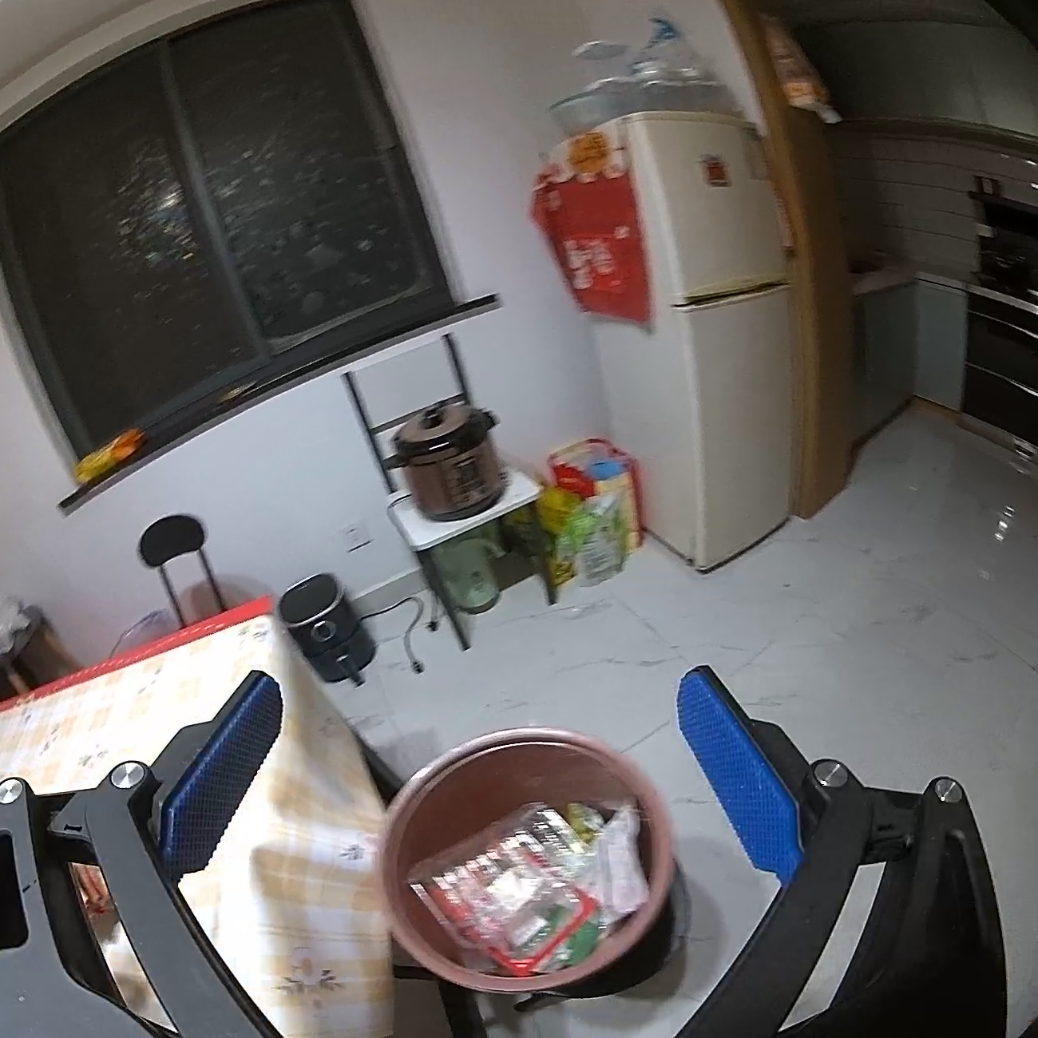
Which is it in the photo: is the brown bin seen at (498, 773) up or down from the brown pressure cooker?
down
In the wrist camera's frame, what's the left/right, up/down and forward/back translation from the brown pressure cooker seen at (449, 463) to the cream fridge seen at (698, 383)?
right by 0.634 m, up by 0.207 m, back by 0.098 m
Is the brown pressure cooker too wide for fingers limited to a 0.2 m opening? Write 1 for yes and 0 for no.
1
If the cream fridge seen at (698, 383) were picked up and set down at the brown bin seen at (498, 773), which way would it have moved across the image: left or right?
left
With the brown bin seen at (498, 773) as the destination, does the brown pressure cooker travel closer to the camera or farther from the camera?
closer
